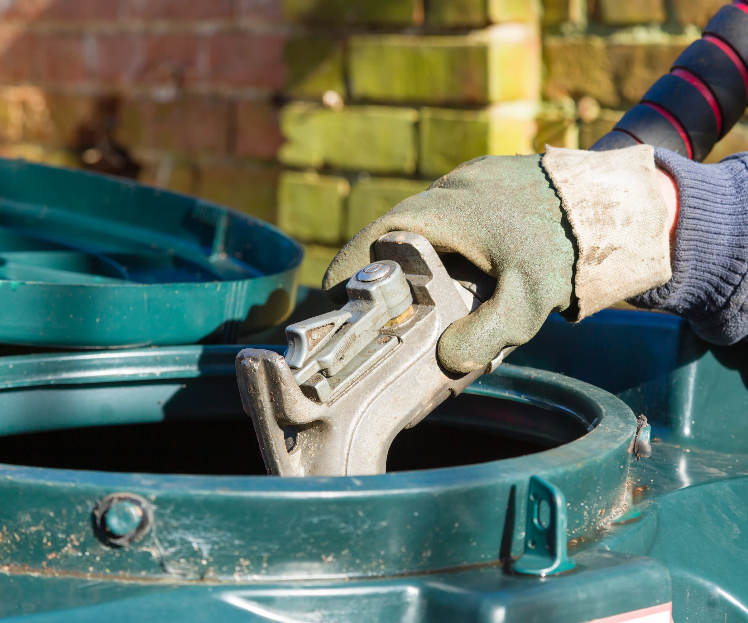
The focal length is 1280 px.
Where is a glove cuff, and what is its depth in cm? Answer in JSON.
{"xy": [612, 223], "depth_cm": 81.2}
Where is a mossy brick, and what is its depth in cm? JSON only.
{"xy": [447, 66], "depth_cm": 166.9}
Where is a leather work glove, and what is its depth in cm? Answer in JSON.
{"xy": [529, 241], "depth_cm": 78.7}
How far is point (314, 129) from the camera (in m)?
1.842
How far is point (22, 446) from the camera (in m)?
0.942
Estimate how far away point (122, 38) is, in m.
2.080
